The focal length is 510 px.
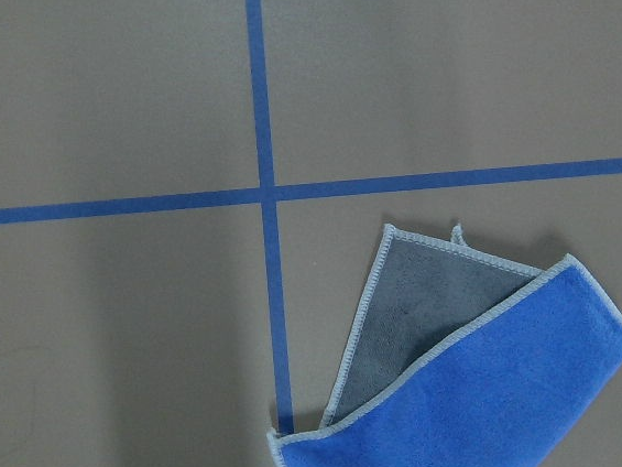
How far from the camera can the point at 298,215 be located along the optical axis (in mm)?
342

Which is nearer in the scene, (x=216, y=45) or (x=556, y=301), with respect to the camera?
(x=556, y=301)

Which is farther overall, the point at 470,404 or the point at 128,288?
the point at 128,288

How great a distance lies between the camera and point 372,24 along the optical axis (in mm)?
339

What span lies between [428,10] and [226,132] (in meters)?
0.157

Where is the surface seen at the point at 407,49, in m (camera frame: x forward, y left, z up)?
(0.339, -0.064, 0.123)

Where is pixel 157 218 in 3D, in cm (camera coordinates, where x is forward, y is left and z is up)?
(34.5, 10.2, 1.0)

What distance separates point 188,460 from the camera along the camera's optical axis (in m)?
0.345

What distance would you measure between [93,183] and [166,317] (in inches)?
4.03

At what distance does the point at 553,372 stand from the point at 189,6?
0.332 metres

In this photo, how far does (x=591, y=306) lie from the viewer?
303 mm

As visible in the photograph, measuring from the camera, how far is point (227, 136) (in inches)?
13.49

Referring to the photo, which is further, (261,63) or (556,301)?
(261,63)

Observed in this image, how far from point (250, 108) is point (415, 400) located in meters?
0.218

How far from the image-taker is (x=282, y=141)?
34.2 cm

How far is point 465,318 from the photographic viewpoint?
1.075ft

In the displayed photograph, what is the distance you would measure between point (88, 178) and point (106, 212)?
0.082 ft

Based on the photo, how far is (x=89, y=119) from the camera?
1.133 ft

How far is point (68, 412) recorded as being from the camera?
0.347 metres

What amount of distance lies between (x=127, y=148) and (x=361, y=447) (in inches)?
9.87

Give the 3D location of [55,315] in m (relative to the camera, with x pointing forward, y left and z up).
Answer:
(0.347, 0.172, -0.055)
